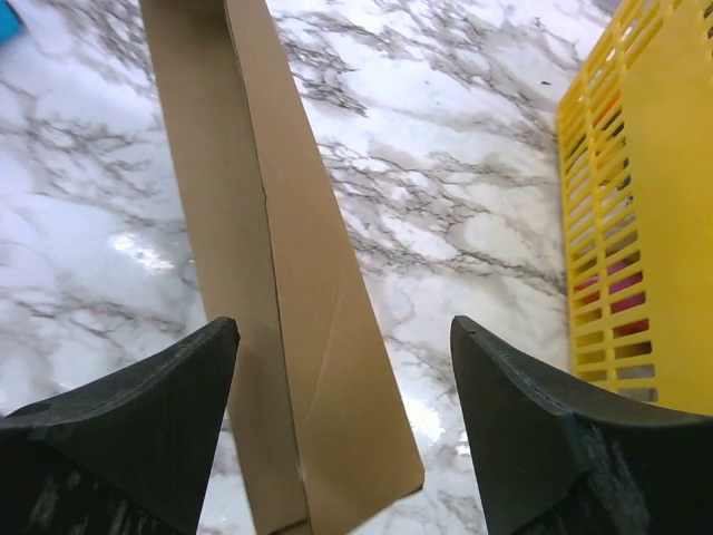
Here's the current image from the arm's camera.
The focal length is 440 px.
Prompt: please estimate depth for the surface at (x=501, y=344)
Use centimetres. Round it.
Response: 11 centimetres.

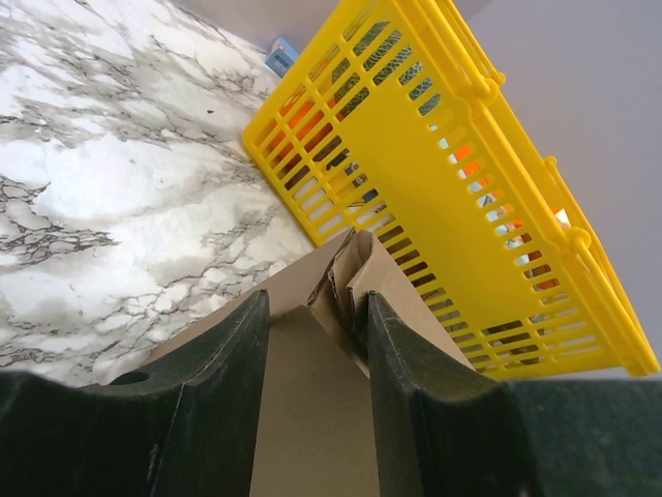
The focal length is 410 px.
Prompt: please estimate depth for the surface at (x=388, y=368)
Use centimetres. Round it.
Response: 8 centimetres.

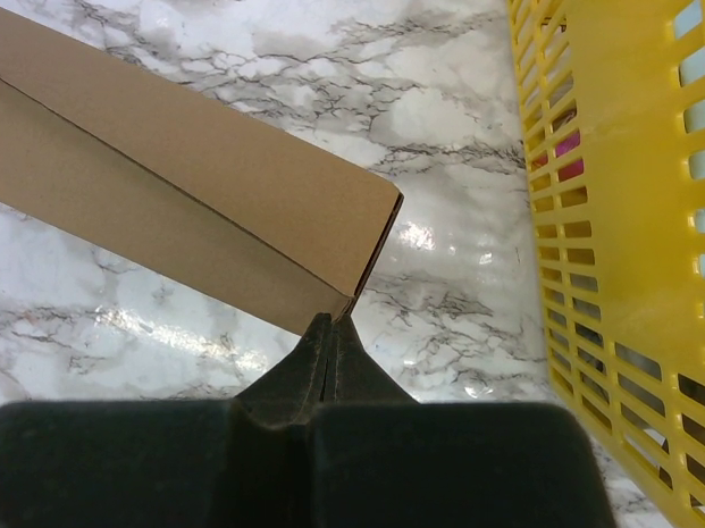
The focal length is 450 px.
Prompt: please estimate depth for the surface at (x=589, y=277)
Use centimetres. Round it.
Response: 24 centimetres.

